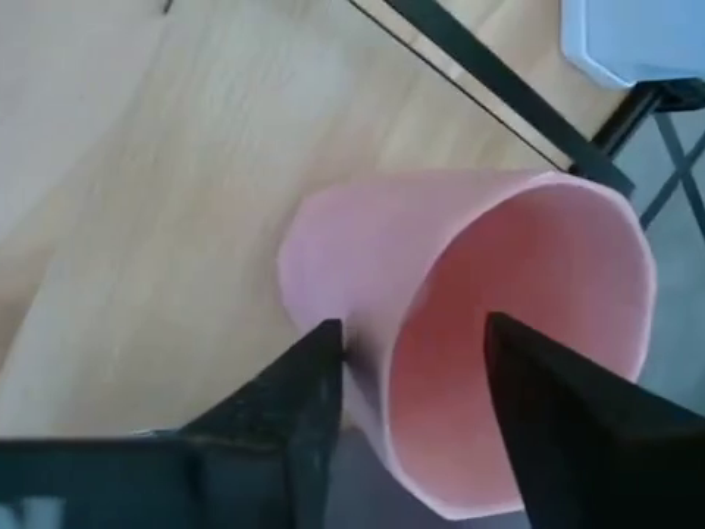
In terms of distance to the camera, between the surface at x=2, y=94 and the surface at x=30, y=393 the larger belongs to the surface at x=2, y=94.
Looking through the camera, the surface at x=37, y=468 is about 35 millimeters away.
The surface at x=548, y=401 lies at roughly 74 millimeters from the camera.
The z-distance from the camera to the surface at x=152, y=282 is 163 millimeters.
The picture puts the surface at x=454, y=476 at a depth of 113 millimeters.
